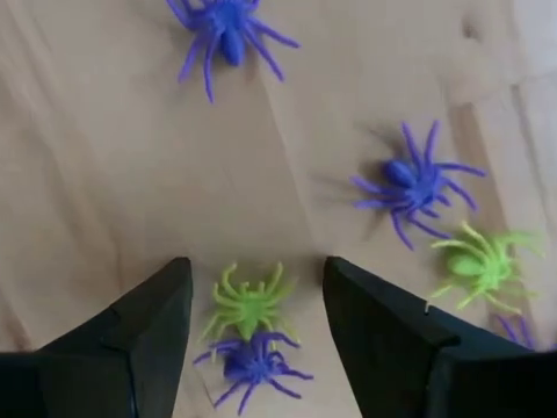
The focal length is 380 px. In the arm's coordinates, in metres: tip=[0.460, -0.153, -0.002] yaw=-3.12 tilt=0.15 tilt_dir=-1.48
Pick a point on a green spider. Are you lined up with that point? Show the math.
Green spider: pixel (247, 303)
Going straight down, the gripper lands at: (263, 272)
Gap right in the image ≈ -0.004 m
Gap up in the image ≈ -0.010 m
Image right, in the arm's axes = (cos(yaw), sin(yaw)) = (cos(-3.12), sin(-3.12)) = (-1.000, -0.022)
Image up, in the arm's axes = (-sin(yaw), cos(yaw)) = (0.022, -1.000)
Move = gap right · image right + gap up · image up = -0.004 · (-1.000, -0.022) + (-0.010) · (0.022, -1.000) = (0.004, 0.010) m
New position = tip + move = (0.460, -0.153) + (0.004, 0.010) = (0.464, -0.143) m
Length of the move = √(0.004² + 0.010²) = 0.011 m
Lined up (within 0.02 m)? 0.011 < 0.02, so yes
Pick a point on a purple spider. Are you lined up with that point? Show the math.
Purple spider: pixel (252, 360)
Going straight down, the gripper lands at: (263, 272)
Gap right in the image ≈ -0.002 m
Gap up in the image ≈ -0.029 m
Image right, in the arm's axes = (cos(yaw), sin(yaw)) = (cos(-3.12), sin(-3.12)) = (-1.000, -0.022)
Image up, in the arm's axes = (-sin(yaw), cos(yaw)) = (0.022, -1.000)
Move = gap right · image right + gap up · image up = -0.002 · (-1.000, -0.022) + (-0.029) · (0.022, -1.000) = (0.001, 0.029) m
New position = tip + move = (0.460, -0.153) + (0.001, 0.029) = (0.461, -0.124) m
Length of the move = √(0.001² + 0.029²) = 0.029 m
Lined up (within 0.02 m)? 0.029 ≥ 0.02, so no
